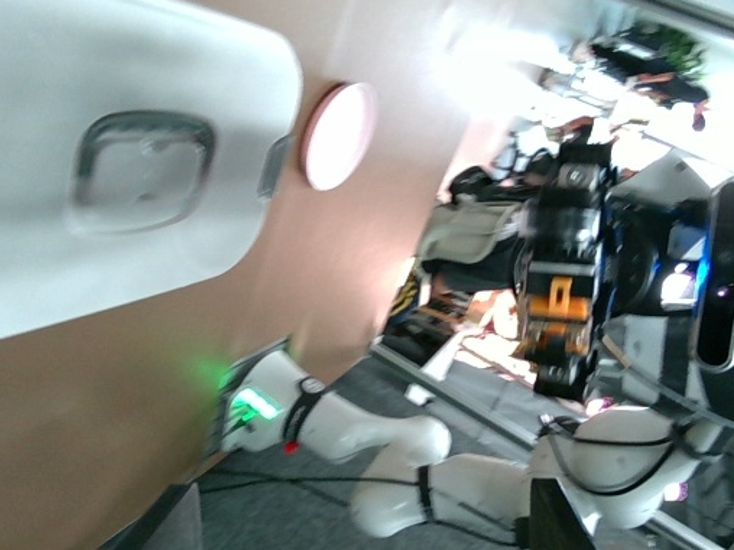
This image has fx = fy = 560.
1. depth of the point at (59, 198)
Tell me briefly.
Depth: 38.0 cm.
2. is the point at (122, 25) more distant from the lens than the point at (244, 236)
Return a boolean.
False
3. Please estimate how far the point at (655, 475) lies from the point at (244, 236). Tell me briefly.
Best guess: 51.3 cm.
4. Do you think the point at (119, 62) or the point at (655, 475) is closer to the camera? Answer in a sentence.
It looks like the point at (119, 62) is nearer.
5. What is the depth value of the point at (603, 321)? Answer in a sentence.
That's 35.7 cm.
6. What depth does the camera see the point at (445, 394) at? Tell me briefly.
166.4 cm, roughly.
7. For the log: distance between the point at (59, 198) and the point at (119, 62)? Tell me briefly.
Straight line: 9.7 cm.
